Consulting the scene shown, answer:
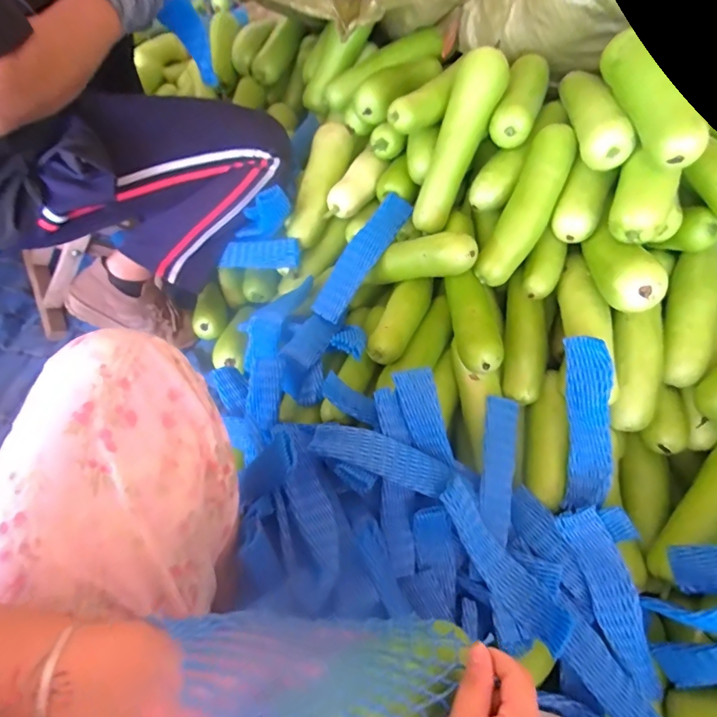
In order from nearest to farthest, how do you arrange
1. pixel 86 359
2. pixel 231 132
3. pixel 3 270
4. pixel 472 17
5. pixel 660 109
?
pixel 86 359
pixel 660 109
pixel 472 17
pixel 231 132
pixel 3 270

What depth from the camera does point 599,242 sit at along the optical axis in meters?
0.592

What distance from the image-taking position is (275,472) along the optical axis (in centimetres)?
54.1

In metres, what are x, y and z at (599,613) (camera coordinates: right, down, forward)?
(0.286, 0.302, 0.534)

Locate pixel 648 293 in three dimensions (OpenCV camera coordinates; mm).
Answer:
(340, -76, 528)

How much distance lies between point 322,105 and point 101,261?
51.1 cm

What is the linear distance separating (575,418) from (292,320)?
0.420 metres

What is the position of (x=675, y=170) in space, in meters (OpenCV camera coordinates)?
(0.352, -0.209, 0.501)

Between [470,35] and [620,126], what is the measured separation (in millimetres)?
376

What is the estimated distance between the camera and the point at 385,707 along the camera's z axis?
29.0 cm

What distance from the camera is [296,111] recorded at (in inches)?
41.24

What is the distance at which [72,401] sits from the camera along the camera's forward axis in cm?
35.8

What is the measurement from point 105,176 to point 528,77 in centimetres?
61.2

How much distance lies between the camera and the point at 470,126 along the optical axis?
0.634 m

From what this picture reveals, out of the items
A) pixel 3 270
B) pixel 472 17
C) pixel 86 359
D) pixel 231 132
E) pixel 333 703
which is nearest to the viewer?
pixel 333 703

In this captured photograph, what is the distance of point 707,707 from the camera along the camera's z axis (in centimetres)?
50.1

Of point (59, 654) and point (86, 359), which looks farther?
point (86, 359)

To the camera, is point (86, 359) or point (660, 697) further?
point (660, 697)

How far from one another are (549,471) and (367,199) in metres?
0.514

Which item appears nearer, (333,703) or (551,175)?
(333,703)

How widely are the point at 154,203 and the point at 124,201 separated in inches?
1.83

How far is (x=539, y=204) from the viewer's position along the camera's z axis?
597 millimetres

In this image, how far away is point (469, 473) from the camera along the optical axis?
24.53 inches
